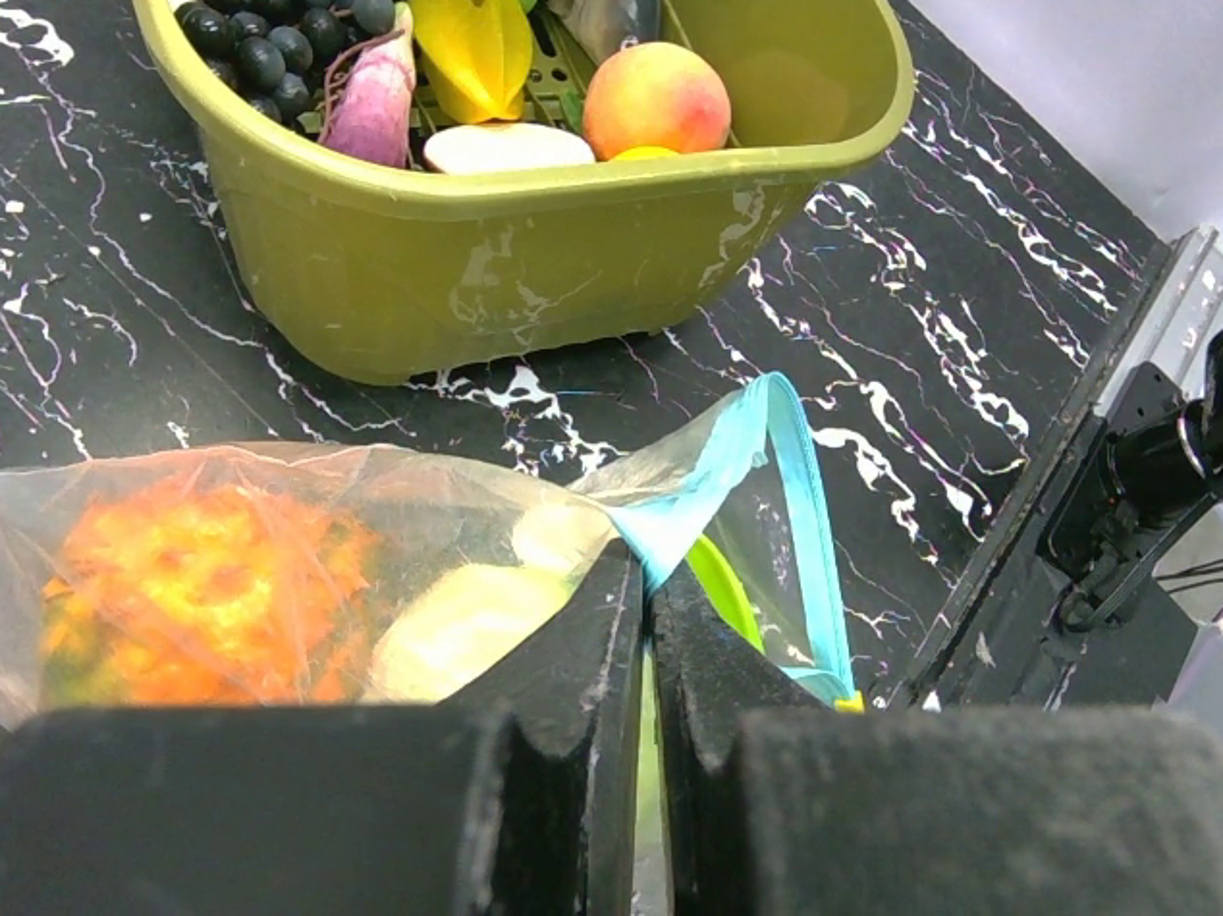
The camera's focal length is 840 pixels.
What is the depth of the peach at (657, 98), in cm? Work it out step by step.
True size ≈ 6.7 cm
Endpoints: (585, 104), (725, 94)
Size in pixels = sqrt((725 - 585)^2 + (104 - 94)^2) = 140 px
Depth = focal length * true size / size in pixels = 840 * 6.7 / 140 = 40.2 cm
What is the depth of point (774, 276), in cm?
49.6
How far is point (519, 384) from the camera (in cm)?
41.0
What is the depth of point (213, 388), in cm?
35.6
